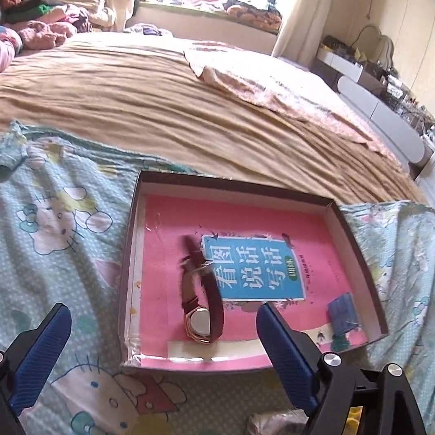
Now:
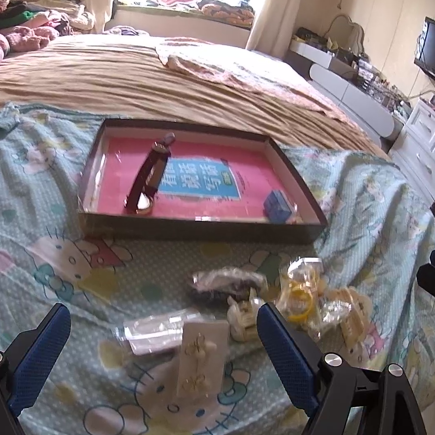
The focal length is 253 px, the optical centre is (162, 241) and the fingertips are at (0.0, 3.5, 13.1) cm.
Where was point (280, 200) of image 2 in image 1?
[349, 310]
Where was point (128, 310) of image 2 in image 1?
out of view
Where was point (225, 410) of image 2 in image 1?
out of view
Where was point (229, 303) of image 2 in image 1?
out of view
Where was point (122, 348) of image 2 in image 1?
out of view
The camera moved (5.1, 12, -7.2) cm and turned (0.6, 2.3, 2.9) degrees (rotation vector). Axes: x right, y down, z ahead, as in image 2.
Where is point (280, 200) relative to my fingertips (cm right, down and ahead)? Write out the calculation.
Match in image 1: (349, 310)
Lens distortion: too large to triangulate
Estimated depth: about 29.4 cm
Right of the camera: about 15.0 cm
Down from the camera: about -5.1 cm
From the fingertips = (right, down, depth) - fingertips = (15.0, -5.1, 29.4) - (0.0, 3.5, 13.1) = (15.0, -8.6, 16.3) cm
Between the fingers? no
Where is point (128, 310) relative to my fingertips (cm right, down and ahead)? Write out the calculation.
Match in image 1: out of view, so can't triangulate
Estimated depth: about 22.0 cm
Right of the camera: about -3.0 cm
Down from the camera: about 6.3 cm
From the fingertips = (right, down, depth) - fingertips = (-3.0, 6.3, 22.0) - (0.0, 3.5, 13.1) = (-3.0, 2.8, 8.9) cm
Between the fingers? no
